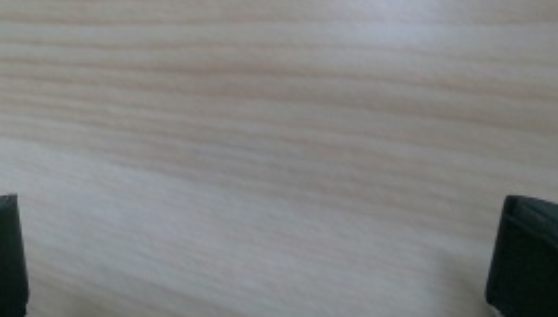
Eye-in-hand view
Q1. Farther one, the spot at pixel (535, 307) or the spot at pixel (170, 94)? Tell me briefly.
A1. The spot at pixel (170, 94) lies farther out.

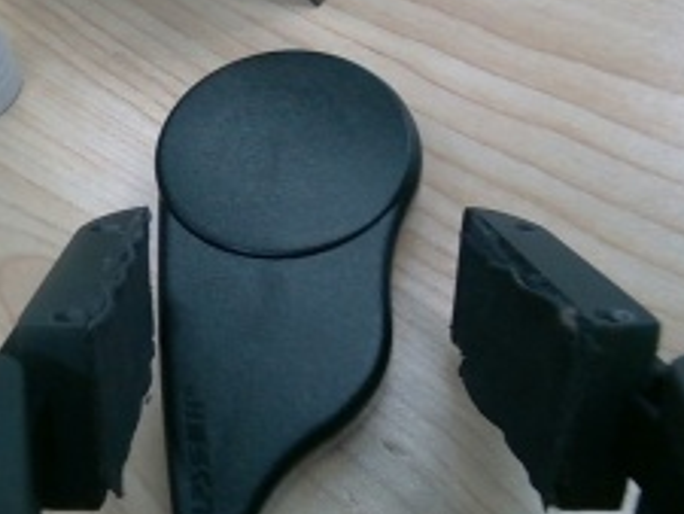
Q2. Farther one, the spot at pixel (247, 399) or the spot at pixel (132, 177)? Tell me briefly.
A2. The spot at pixel (132, 177) lies farther out.

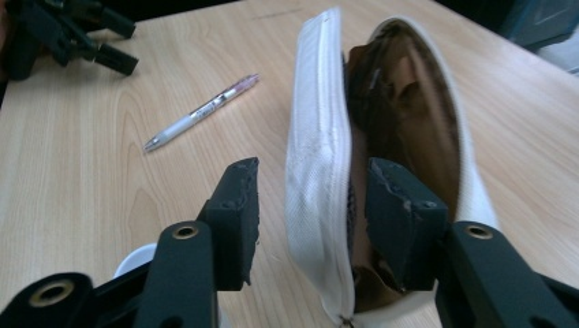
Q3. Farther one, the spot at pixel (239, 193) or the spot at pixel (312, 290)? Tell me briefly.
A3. The spot at pixel (312, 290) lies farther out.

